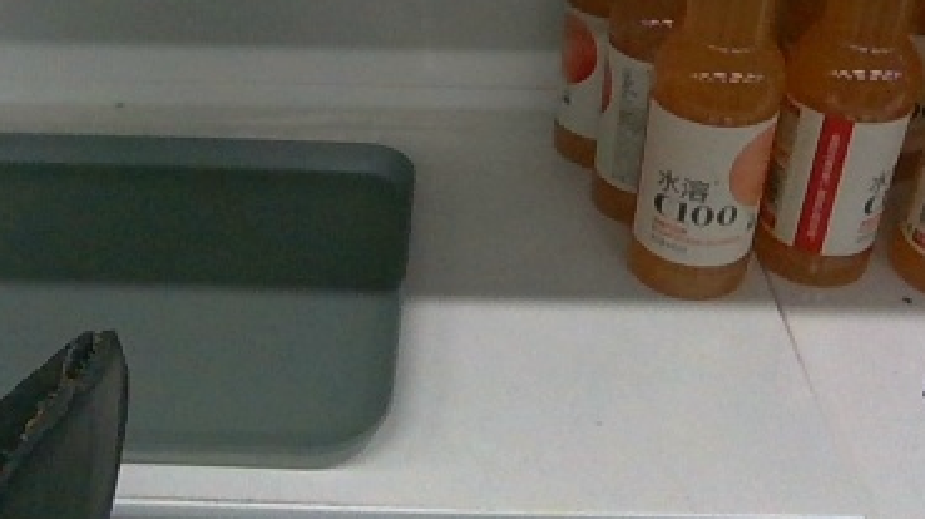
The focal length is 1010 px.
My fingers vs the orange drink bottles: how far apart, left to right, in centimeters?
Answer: Right by 17.9 cm.
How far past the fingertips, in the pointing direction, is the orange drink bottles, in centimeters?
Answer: 34.4 cm.
